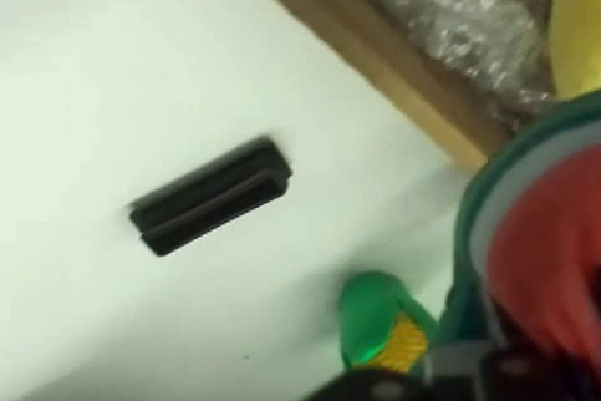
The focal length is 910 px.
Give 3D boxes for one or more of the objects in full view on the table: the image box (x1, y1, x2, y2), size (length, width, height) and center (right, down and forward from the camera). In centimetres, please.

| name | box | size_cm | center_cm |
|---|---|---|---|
| black plastic clip | [129, 138, 291, 257] | [6.8, 1.9, 1.8] | [-3.6, -0.3, 38.8] |

